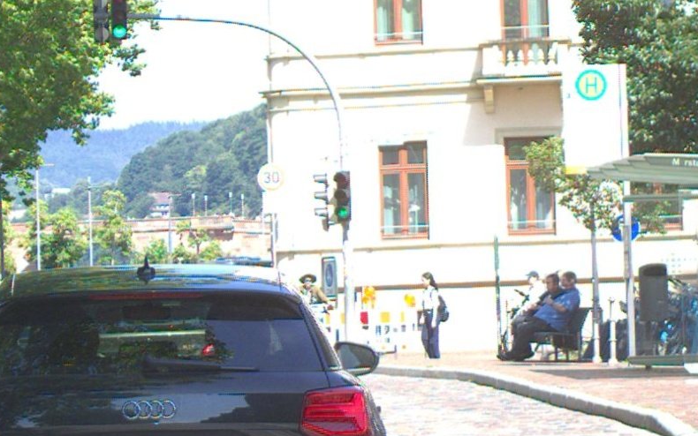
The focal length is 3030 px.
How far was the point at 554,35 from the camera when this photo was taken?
209 feet

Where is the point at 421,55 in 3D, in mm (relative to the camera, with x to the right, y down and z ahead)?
(1538, -3464, 65020)

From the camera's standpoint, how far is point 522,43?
64.5m

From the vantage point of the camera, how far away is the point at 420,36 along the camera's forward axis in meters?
65.2

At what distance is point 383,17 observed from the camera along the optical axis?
65.2 metres

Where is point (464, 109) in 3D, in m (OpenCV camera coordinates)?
(2.45, -2.30, 64.93)

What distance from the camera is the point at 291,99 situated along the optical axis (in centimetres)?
6545

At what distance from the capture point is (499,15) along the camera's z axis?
213ft

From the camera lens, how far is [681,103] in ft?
129

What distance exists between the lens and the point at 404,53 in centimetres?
6506

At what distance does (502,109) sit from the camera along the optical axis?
64845mm
